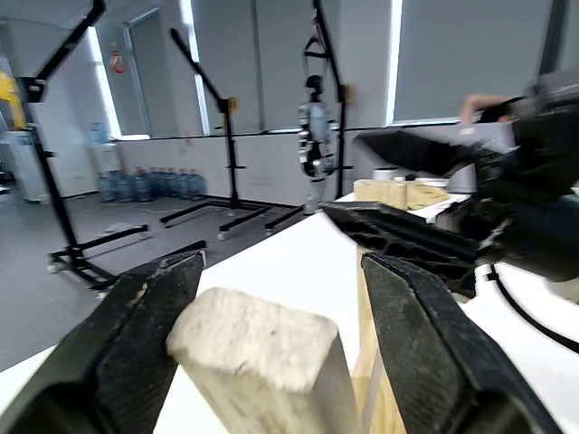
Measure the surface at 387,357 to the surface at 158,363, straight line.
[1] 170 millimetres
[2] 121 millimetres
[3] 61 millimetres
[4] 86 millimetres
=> 3
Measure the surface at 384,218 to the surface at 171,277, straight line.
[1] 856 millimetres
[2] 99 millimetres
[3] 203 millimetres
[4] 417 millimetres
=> 2
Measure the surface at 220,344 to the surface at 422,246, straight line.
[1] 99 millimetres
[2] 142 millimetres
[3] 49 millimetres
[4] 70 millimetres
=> 1
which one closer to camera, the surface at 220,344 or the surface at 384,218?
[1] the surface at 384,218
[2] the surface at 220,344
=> 2
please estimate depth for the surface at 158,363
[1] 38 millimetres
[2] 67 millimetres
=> 2
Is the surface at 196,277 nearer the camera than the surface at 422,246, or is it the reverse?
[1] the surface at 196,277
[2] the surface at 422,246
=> 1
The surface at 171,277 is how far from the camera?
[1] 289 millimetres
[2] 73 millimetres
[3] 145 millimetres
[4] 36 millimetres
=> 2
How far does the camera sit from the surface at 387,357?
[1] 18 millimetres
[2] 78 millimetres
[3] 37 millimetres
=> 2
